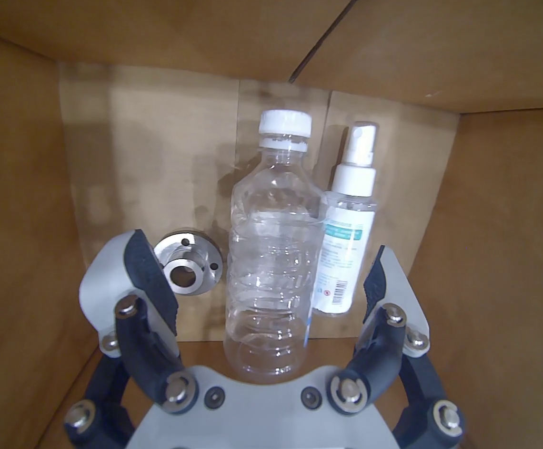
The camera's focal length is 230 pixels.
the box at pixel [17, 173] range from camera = 11.5 cm
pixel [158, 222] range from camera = 17.7 cm
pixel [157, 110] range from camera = 15.4 cm
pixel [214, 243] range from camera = 18.6 cm
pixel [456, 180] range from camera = 18.7 cm
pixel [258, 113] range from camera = 16.4 cm
